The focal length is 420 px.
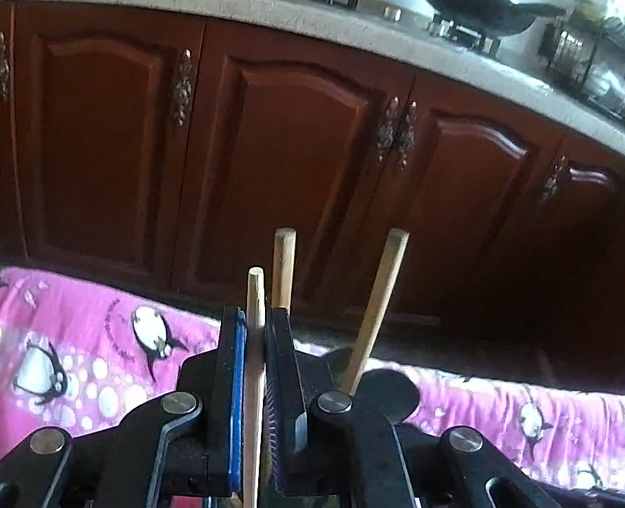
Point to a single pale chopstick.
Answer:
(254,391)

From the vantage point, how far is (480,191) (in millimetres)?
893

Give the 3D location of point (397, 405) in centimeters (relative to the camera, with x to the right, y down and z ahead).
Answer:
(4.6, 7.9, 21.0)

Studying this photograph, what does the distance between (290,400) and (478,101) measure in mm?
830

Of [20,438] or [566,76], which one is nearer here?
[20,438]

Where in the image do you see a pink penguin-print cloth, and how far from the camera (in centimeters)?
(65, 356), 29.4 centimeters

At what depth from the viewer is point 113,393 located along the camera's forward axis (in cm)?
29.6

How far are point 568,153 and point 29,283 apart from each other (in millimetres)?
1042

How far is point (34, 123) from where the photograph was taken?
718mm

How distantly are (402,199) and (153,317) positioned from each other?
66.8 centimetres

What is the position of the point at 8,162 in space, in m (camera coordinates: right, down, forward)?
(-0.681, -0.199, 0.762)

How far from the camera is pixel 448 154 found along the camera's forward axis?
0.835 m

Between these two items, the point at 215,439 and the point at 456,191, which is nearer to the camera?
the point at 215,439

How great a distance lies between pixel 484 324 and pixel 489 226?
354mm

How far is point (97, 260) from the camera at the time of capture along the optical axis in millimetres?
954

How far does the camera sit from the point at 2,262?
94.4 centimetres

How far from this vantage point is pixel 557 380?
1.178 m

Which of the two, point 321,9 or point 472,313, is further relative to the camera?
point 472,313

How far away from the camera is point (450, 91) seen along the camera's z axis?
2.471ft
